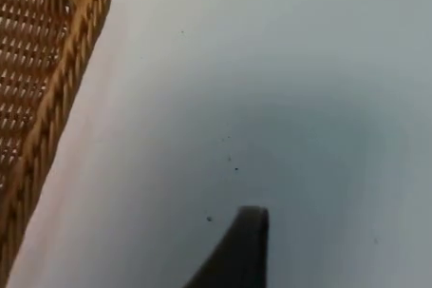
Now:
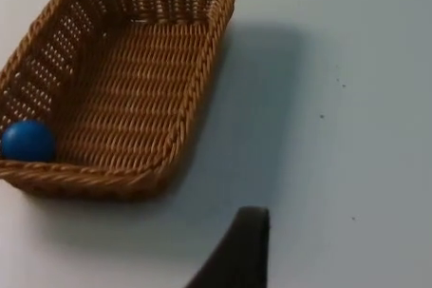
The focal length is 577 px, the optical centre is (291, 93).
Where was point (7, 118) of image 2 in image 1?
out of view
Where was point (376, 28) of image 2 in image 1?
[278, 70]
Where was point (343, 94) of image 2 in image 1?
[237, 177]
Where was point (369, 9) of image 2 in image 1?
[271, 40]
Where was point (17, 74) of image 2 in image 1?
out of view
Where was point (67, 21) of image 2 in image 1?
out of view
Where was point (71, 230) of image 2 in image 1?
out of view
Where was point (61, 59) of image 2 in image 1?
out of view
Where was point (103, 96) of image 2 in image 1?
out of view
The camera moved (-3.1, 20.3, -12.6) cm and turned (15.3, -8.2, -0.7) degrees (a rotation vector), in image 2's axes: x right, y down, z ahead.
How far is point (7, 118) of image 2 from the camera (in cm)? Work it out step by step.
Match in image 1: out of view, so can't triangulate
Estimated depth ≈ 53.2 cm
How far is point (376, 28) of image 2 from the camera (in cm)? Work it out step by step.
Match in image 1: (278, 70)
Lens distortion: small
Corrected for the turn = (278, 70) rotated by (-15.3, 8.2, 0.7) degrees = (361, 227)
Disparity in y = 227 - 28 = 199 px
Pixels from centre = 227 - 93 = 134 px
Depth = (focal length × move down - pixels from centre × move ahead) / disparity = (577 × 20.3 - 134 × (-12.6)) / 199 = (11713.1 - (-1688.4)) / 199 = 13401.5 / 199 = 67.3 cm
